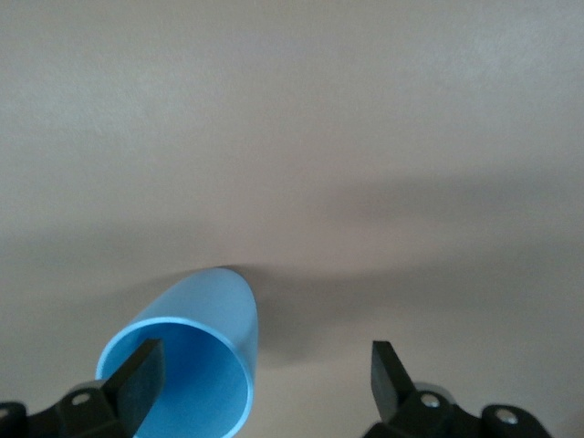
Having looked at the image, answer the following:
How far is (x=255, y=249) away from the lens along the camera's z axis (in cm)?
26.5

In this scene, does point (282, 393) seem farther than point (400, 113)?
Yes

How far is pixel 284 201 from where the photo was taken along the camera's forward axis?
25.7 cm

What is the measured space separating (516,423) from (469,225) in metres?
0.188

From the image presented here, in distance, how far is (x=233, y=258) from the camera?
0.877ft

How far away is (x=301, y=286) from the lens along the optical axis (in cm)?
27.1

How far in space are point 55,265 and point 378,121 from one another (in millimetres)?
266

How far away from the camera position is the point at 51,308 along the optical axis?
0.279 m

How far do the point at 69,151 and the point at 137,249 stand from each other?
0.085 m

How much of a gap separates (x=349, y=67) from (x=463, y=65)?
76mm

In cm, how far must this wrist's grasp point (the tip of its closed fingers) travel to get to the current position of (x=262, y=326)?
11.9

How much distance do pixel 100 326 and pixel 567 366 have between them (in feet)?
1.238

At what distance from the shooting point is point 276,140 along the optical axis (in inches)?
9.74

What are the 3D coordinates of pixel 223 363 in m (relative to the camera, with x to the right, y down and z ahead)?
(-0.047, 0.094, 0.232)

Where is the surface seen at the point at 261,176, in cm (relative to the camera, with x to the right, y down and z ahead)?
(-2.4, -3.1, 25.3)

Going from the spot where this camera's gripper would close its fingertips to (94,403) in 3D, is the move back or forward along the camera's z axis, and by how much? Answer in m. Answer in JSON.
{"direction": "back", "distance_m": 0.061}

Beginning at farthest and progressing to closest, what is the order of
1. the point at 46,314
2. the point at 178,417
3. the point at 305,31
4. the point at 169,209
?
the point at 46,314 → the point at 169,209 → the point at 305,31 → the point at 178,417

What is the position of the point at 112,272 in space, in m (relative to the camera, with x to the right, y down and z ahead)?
(-0.140, 0.040, 0.271)

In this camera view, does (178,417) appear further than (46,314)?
No

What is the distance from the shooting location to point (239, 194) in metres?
0.256

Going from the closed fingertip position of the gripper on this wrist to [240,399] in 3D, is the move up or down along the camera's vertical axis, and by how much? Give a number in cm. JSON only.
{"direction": "down", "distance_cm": 3.6}

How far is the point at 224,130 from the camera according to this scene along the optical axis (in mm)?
246

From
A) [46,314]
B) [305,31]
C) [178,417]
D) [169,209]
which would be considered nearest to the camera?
[178,417]

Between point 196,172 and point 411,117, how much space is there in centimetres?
15.6

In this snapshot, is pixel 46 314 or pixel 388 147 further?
pixel 46 314

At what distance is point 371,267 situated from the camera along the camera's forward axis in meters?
0.267

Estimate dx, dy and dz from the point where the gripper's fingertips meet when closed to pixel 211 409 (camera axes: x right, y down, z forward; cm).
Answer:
(-3.6, 4.7, 3.4)
